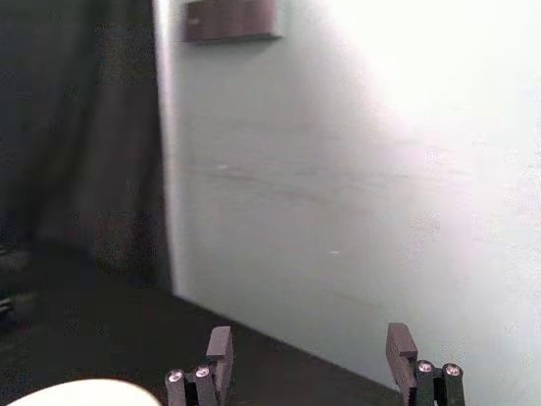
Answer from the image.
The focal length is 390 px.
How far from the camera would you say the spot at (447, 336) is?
The camera is 68.9 centimeters from the spot at (447, 336).
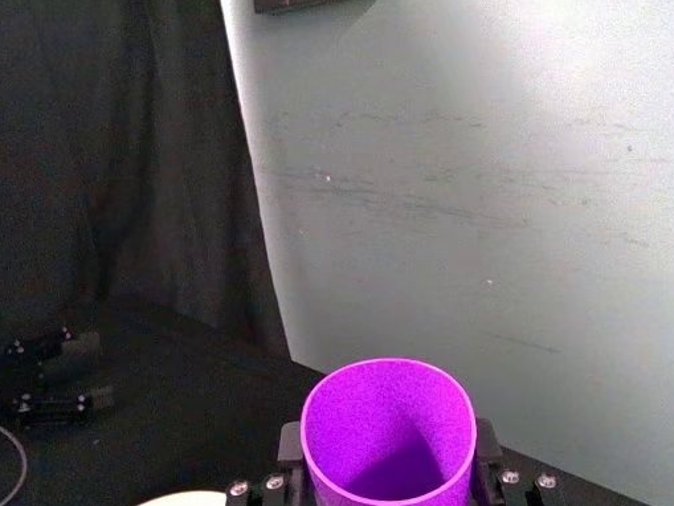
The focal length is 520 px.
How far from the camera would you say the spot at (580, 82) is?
The camera is 62.4 centimeters from the spot at (580, 82).
